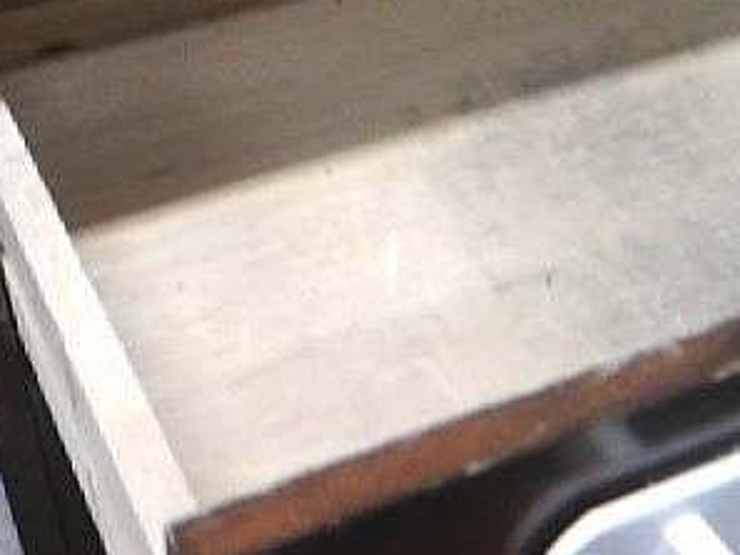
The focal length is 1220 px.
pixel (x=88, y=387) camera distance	20 cm.
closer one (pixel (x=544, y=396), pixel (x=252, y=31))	Pixel (x=544, y=396).
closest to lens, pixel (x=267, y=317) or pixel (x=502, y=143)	Pixel (x=267, y=317).
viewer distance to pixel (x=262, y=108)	34 cm.
